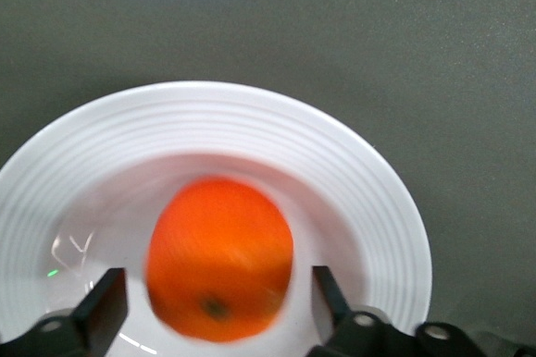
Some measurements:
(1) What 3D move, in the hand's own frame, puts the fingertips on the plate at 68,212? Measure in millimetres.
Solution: It's 72 mm left, 36 mm up and 7 mm forward.
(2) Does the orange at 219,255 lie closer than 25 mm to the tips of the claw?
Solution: No.
